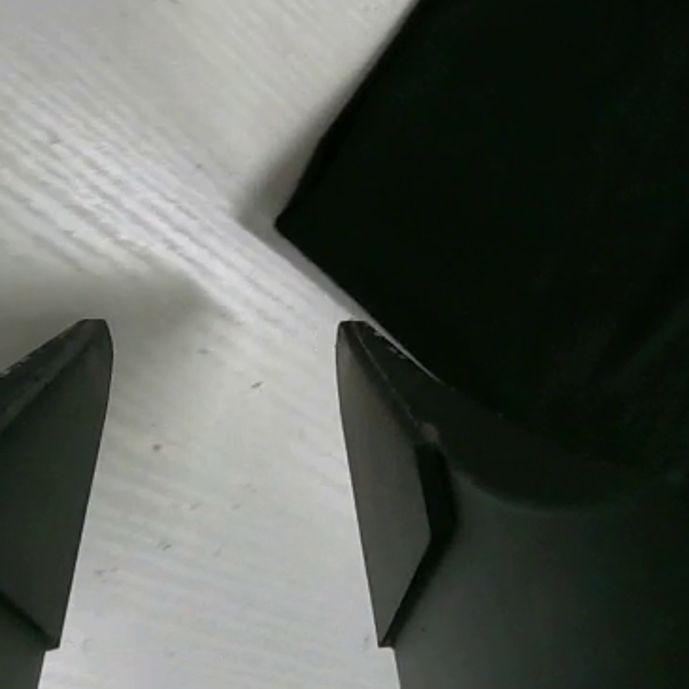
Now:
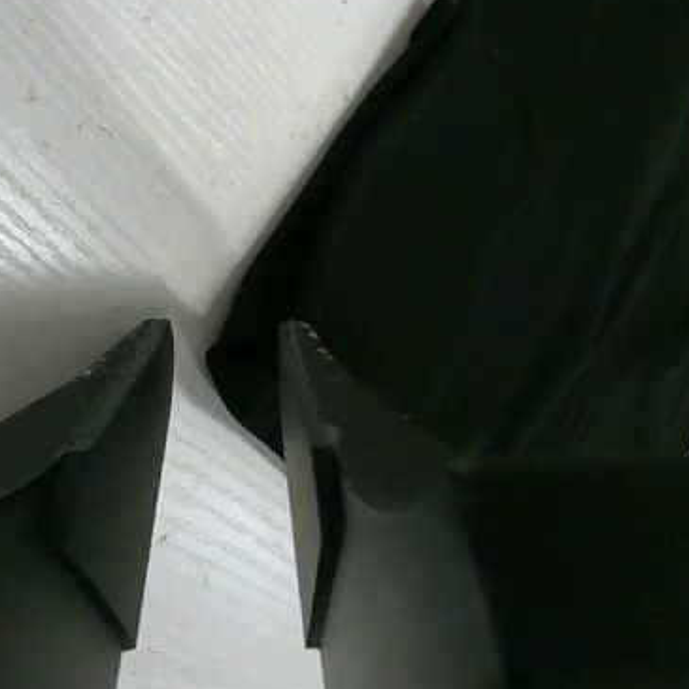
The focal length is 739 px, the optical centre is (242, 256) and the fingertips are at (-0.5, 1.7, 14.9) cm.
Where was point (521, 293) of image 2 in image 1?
[646, 181]
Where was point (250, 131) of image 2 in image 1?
[320, 4]
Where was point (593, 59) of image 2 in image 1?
out of view
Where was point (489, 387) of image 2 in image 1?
[611, 280]
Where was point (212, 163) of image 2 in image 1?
[282, 34]
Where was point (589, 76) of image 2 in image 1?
out of view
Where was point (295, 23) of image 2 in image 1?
out of view
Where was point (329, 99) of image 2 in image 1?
out of view
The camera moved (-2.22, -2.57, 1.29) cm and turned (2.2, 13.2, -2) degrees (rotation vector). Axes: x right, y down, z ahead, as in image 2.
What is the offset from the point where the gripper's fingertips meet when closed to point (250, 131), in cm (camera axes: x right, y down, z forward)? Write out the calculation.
Same point in image 1: (320, 4)
Lens distortion: small
Corrected for the turn = (320, 4) rotated by (-2.2, -13.2, 2) degrees = (157, 35)
Parallax in y = 35 - 131 = -96 px
Pixels from centre = 35 - 256 = -221 px
Depth = (focal length · move down - pixels from centre · move ahead) / parallax = (739 · (-2.57) - (-221) · 1.29) / (-96) = (-1899.23 - (-285.09)) / (-96) = -1614.14 / (-96) = 16.8 cm
Right of the camera = (x - centre x) · depth / focal length = (250 - 242) · 16.8 / 739 = 0.2 cm
Down from the camera = (y - centre y) · depth / focal length = (131 - 256) · 16.8 / 739 = -2.8 cm
Offset = (right, down, depth) - fingertips = (0.2, -2.8, 16.8) - (-0.5, 1.7, 14.9) = (0.7, -4.5, 1.9) cm
Is that point where the fingertips would close? no
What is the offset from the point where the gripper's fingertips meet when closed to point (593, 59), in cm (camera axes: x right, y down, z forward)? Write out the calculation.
Same point in image 1: out of view, so can't triangulate
Depth by eye ≈ 28.7 cm
Right of the camera ≈ 13.8 cm
Down from the camera ≈ -7.7 cm
Offset = (right, down, depth) - fingertips = (13.8, -7.7, 28.7) - (-0.5, 1.7, 14.9) = (14.3, -9.4, 13.8) cm
Is that point where the fingertips would close? no
